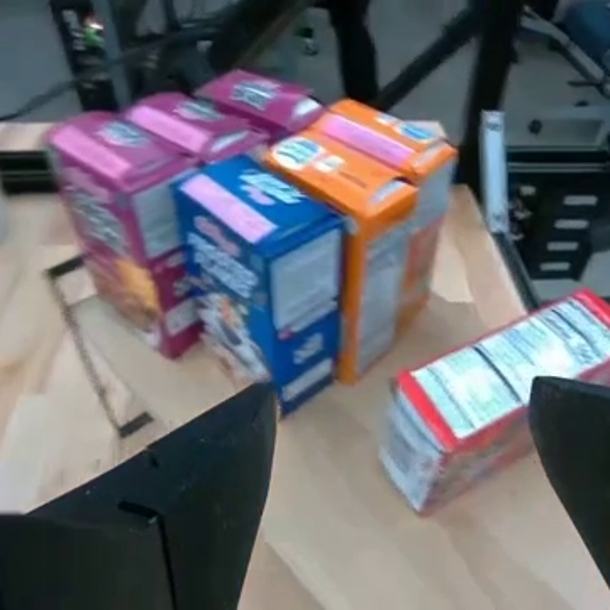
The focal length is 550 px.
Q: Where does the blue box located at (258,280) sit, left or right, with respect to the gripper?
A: Left
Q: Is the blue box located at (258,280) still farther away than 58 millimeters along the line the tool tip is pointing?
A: Yep
